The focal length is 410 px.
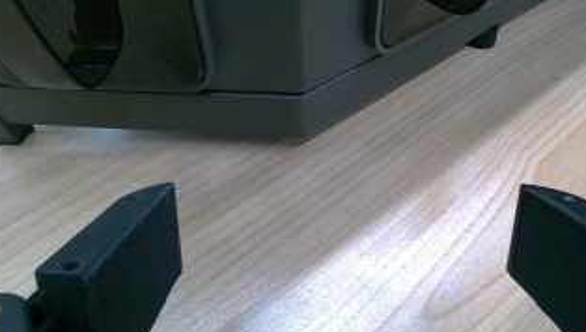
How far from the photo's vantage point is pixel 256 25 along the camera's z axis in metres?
0.15

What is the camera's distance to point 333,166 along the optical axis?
19.0cm

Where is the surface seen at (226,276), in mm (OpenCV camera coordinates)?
(-25, 42, 153)

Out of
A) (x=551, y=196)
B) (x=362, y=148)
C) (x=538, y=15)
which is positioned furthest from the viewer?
(x=538, y=15)

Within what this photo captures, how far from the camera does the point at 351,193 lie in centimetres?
17.8

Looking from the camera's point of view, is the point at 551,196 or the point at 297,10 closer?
the point at 551,196

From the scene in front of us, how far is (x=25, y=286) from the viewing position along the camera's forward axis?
0.512 ft

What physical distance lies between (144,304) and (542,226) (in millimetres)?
85

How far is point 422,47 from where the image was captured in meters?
0.21

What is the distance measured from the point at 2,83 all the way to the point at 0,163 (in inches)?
1.73

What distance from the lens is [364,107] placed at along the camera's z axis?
8.65 inches

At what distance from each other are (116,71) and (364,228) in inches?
4.68

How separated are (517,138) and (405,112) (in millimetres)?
56

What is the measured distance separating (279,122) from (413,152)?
6.6 centimetres

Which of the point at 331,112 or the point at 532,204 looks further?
the point at 331,112

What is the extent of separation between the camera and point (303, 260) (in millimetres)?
156

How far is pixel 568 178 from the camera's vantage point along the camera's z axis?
0.18 metres

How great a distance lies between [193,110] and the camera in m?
0.19

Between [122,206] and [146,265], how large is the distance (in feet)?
0.05

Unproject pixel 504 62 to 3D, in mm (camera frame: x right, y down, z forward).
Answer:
(129, -63, 243)

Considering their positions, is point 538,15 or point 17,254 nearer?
point 17,254

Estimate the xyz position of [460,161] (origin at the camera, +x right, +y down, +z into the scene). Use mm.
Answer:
(78, -2, 187)

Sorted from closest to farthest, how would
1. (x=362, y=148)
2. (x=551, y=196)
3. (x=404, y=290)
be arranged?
(x=551, y=196)
(x=404, y=290)
(x=362, y=148)
